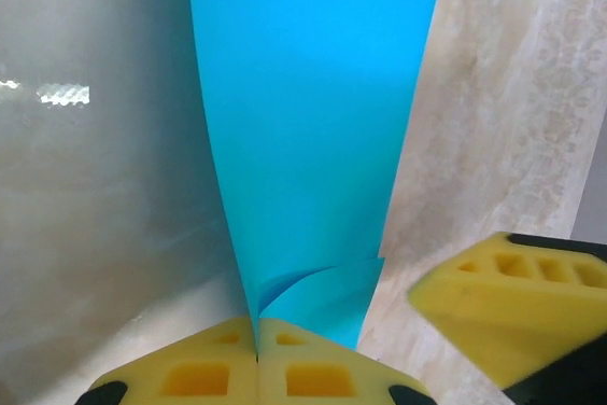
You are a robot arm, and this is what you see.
Measured from the fingertips, the teal-blue paper at (313, 12) is 8 cm away.
